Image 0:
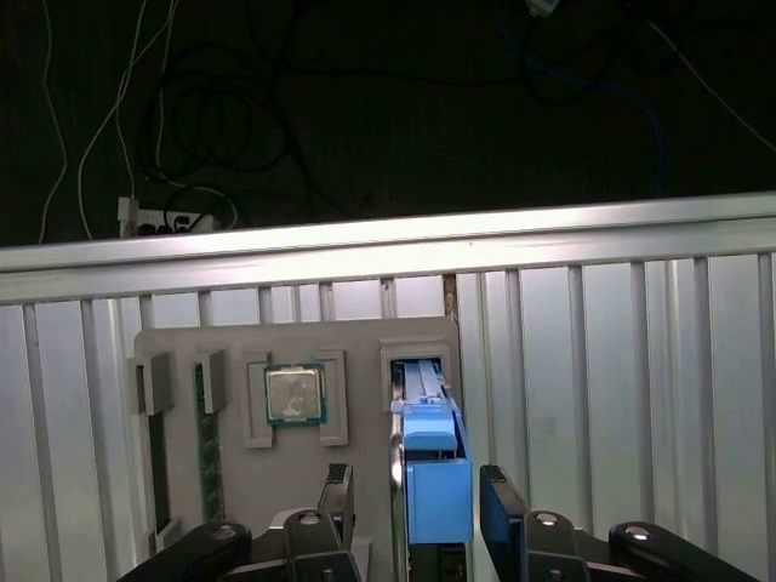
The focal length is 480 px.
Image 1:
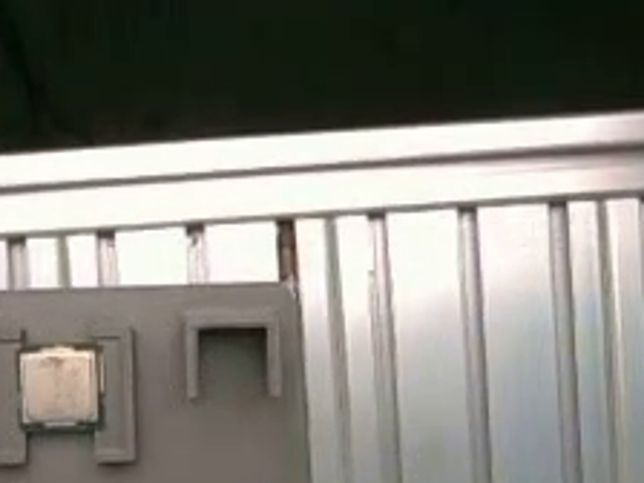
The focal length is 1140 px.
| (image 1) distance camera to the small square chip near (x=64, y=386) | 488 millimetres |
